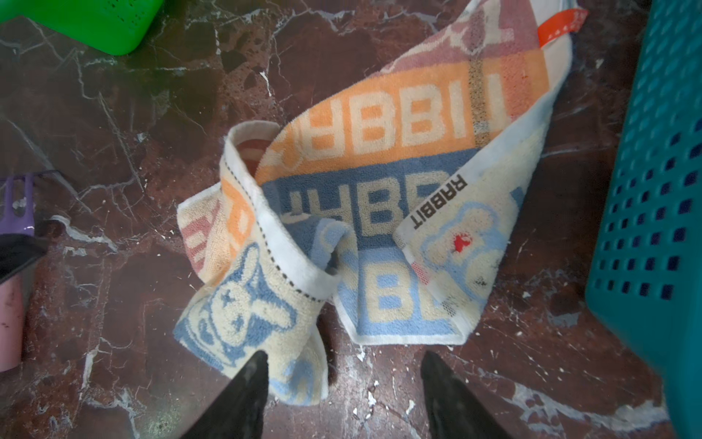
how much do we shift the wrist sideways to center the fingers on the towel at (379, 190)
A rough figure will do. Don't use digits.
right by three centimetres
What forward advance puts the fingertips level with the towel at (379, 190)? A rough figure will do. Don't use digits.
thirteen centimetres
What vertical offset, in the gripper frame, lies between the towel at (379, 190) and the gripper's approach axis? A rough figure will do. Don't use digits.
up by two centimetres
